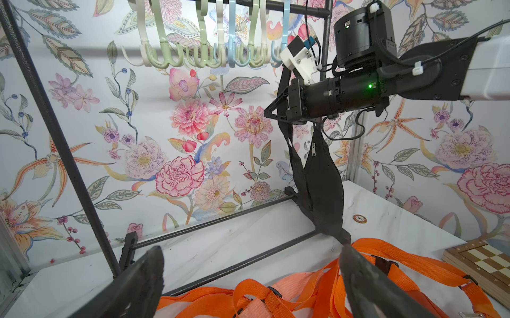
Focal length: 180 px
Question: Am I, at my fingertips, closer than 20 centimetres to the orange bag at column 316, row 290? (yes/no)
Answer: No

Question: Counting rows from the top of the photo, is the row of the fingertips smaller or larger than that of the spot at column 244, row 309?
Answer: Smaller

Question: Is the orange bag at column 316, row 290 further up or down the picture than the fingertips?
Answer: Down

